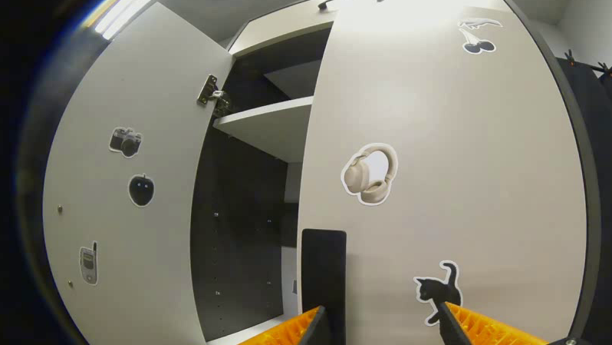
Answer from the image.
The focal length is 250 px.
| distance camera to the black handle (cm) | 14.9 |
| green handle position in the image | No green handle in this image |
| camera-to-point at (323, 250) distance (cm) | 15.8 |
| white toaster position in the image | No white toaster in view |
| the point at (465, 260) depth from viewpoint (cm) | 13.9 |
